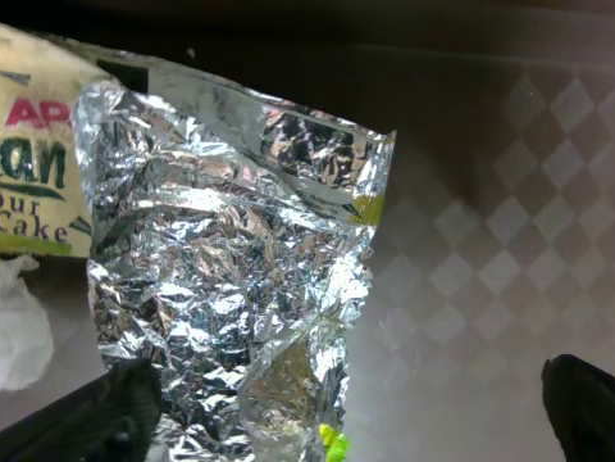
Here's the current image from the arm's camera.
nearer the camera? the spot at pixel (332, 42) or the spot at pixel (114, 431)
the spot at pixel (114, 431)
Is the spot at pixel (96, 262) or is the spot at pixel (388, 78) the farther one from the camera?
the spot at pixel (388, 78)
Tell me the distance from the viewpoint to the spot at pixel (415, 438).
14.7 centimeters
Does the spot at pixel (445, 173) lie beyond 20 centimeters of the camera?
nope
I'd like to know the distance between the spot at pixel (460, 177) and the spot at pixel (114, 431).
10.8 centimeters
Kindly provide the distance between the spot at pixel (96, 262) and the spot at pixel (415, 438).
12.3 centimeters
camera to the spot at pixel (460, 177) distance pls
12.2 centimeters
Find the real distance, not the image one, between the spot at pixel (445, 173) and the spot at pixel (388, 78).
3.2 centimeters
